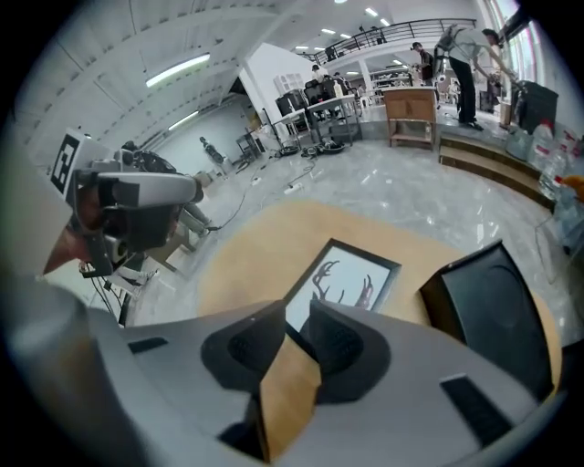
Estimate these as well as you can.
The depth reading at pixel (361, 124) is 1.82 metres.
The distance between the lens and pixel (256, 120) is 3.38 metres.
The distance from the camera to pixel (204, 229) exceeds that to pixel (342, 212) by 1.38 metres.
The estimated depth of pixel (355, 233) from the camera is 0.29 metres.
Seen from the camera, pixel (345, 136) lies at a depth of 2.01 metres.
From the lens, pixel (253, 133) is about 3.02 metres away.
